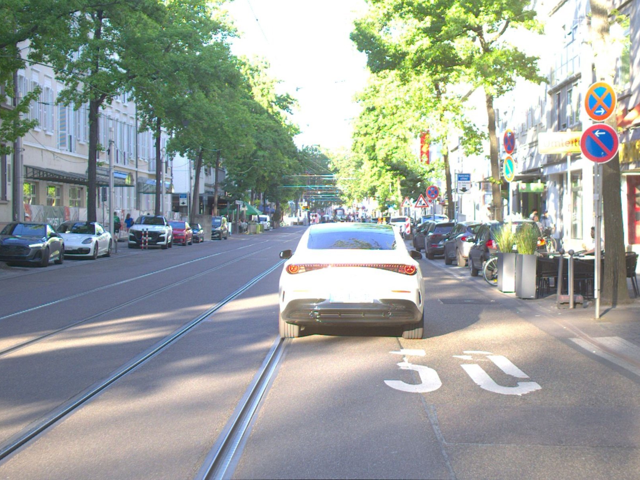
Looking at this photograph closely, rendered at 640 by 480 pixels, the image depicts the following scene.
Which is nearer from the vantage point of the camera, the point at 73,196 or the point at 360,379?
the point at 360,379

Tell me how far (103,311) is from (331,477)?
1455 cm

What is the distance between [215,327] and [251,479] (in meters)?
10.8

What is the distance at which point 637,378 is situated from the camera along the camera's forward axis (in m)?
13.3

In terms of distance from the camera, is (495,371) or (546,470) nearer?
(546,470)

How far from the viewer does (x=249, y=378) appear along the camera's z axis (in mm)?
13069

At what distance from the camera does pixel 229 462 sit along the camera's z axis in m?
8.73

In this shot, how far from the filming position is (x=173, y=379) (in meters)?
13.0

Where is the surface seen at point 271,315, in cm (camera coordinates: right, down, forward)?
(-76, 116, 2123)

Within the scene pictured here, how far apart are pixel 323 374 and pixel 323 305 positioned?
276 centimetres

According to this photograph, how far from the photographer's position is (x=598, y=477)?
323 inches

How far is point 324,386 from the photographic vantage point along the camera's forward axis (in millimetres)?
12365

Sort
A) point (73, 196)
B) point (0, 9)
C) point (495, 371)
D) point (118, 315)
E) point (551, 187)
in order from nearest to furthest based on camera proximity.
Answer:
point (495, 371)
point (118, 315)
point (0, 9)
point (551, 187)
point (73, 196)

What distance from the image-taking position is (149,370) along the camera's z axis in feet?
45.3

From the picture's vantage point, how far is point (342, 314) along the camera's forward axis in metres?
16.0

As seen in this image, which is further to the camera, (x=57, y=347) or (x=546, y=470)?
(x=57, y=347)

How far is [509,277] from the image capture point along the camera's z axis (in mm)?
31084

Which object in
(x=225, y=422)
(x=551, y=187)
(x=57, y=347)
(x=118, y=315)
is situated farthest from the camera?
(x=551, y=187)

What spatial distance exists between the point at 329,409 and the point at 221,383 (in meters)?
2.13

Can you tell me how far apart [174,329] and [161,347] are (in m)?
2.57

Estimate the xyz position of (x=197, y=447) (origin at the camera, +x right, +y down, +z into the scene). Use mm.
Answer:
(-823, 1390, 9243)

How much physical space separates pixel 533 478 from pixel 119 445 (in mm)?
2874

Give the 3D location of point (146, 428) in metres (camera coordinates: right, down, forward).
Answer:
(-1.27, 1.37, 10.03)
